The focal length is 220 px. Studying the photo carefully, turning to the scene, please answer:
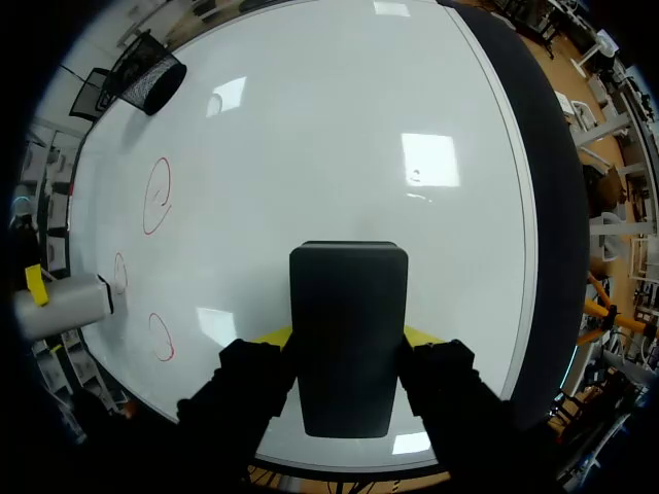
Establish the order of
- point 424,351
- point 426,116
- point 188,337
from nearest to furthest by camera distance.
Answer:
point 424,351
point 426,116
point 188,337

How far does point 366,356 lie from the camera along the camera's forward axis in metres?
0.08

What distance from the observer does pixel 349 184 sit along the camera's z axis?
137mm

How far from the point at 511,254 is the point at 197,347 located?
0.28 m

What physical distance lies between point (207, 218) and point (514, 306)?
255 millimetres

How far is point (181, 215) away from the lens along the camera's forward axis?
5.88 inches

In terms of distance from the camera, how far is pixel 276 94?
14.0 centimetres

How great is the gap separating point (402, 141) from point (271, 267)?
0.12 m

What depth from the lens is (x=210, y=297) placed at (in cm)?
14.8

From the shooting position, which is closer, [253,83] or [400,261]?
[400,261]

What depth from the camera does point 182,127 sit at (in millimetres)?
149

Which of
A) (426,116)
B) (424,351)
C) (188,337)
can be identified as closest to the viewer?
(424,351)

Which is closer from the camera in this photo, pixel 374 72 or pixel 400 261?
pixel 400 261

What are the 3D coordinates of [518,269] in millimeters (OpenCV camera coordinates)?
(138, 17, 128)

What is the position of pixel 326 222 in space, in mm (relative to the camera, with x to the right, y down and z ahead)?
(-10, -16, 139)

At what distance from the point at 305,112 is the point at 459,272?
160mm

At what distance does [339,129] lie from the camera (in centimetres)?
13.7

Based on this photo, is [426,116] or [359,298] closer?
[359,298]

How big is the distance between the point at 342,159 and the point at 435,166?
64 mm

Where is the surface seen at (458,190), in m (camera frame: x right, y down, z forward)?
(0.080, -0.039, 0.131)

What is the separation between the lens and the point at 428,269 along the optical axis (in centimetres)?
13.4

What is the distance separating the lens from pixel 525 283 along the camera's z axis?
12.7 centimetres

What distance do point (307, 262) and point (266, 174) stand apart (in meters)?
0.09
